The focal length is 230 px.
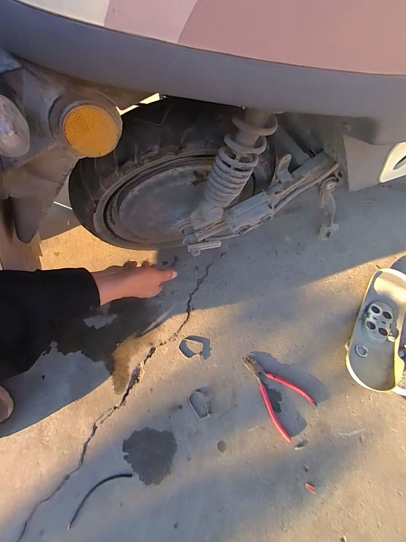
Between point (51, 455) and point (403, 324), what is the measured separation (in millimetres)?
697

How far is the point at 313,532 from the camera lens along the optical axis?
13.44 inches

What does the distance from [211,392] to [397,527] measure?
1.058 feet

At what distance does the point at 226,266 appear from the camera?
22.45 inches

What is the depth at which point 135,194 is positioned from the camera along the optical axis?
0.350 metres

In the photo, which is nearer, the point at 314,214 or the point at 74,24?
the point at 74,24

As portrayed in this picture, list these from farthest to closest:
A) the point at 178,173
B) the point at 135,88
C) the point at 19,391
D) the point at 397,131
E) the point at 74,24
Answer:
1. the point at 19,391
2. the point at 178,173
3. the point at 397,131
4. the point at 135,88
5. the point at 74,24

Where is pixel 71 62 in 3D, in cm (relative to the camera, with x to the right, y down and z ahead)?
(-9.0, -14.3, 16.0)

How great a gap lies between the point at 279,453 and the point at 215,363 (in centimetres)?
17.4

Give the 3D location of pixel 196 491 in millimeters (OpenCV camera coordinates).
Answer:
(-10, 350, 370)

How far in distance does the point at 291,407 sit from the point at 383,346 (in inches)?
8.37

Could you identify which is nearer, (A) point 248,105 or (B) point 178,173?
(A) point 248,105

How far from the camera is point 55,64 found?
0.162m

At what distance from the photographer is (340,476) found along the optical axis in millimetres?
373

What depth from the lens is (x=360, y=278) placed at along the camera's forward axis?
1.763 feet

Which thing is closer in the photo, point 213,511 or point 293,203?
point 213,511

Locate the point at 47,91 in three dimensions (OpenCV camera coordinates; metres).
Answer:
(-0.120, -0.139, 0.180)

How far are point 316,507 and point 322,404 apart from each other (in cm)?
14.2

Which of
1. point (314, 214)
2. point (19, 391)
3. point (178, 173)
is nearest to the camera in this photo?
point (178, 173)

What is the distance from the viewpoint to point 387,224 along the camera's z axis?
0.602m

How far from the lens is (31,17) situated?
14.3cm

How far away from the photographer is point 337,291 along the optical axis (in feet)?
1.731

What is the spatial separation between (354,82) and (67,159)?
252mm
